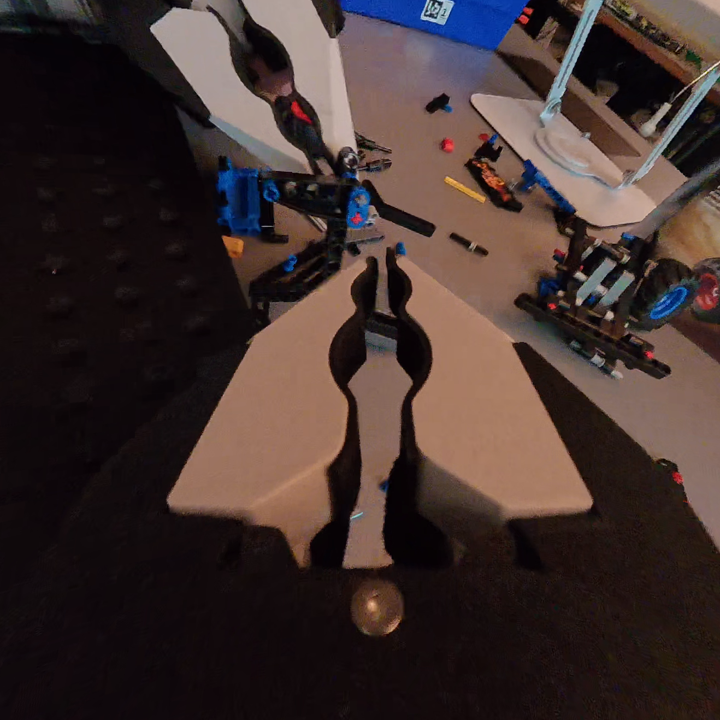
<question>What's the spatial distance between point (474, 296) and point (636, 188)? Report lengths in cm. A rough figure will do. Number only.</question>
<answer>35</answer>
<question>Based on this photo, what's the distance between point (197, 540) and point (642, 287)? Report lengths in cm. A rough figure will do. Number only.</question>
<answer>34</answer>
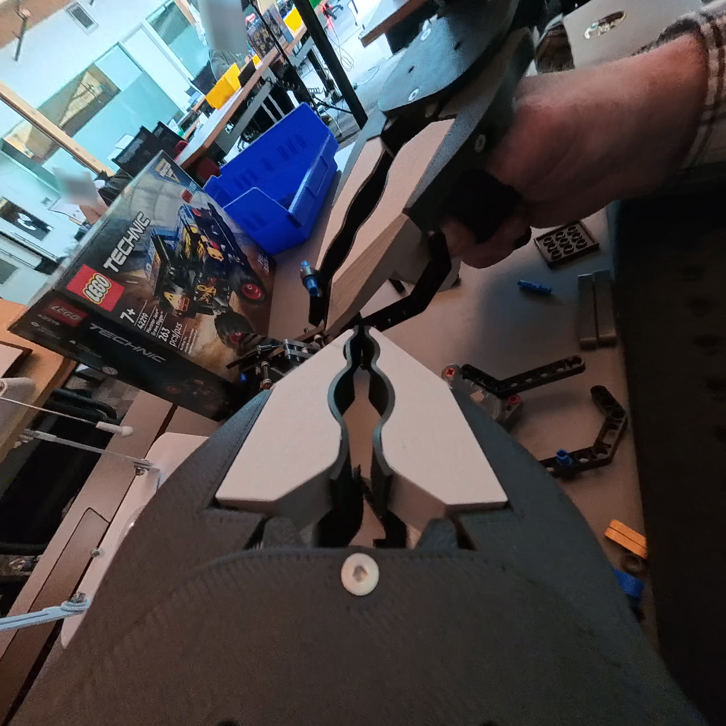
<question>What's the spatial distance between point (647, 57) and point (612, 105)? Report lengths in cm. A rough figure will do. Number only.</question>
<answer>3</answer>
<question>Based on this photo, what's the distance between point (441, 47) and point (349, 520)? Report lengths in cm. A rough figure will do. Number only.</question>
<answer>27</answer>
